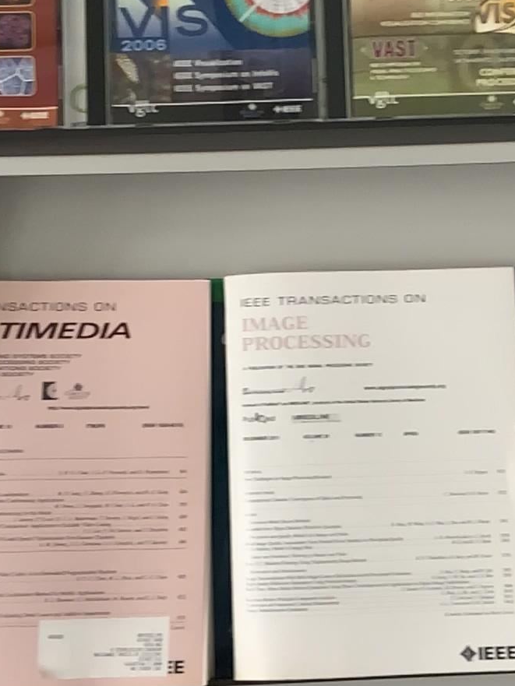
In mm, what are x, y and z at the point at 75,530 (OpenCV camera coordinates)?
(-122, 127, 859)

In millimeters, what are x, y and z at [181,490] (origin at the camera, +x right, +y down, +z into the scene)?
(-52, 100, 861)

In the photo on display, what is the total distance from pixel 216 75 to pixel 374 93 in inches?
3.8

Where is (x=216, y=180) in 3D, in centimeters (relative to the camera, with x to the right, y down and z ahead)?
(-3, -12, 91)

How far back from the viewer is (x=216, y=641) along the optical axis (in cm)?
86

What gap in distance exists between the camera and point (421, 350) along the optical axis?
2.83 ft

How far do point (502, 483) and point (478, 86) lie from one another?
27 cm

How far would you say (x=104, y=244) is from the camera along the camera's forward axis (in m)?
0.91

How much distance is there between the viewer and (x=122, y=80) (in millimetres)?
759

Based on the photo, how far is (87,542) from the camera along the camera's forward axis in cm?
86

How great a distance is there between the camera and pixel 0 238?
92cm

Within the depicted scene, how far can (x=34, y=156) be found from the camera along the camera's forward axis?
0.78m

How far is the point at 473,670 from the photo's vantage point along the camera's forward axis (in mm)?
855

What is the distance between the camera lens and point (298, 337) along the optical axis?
0.86 metres
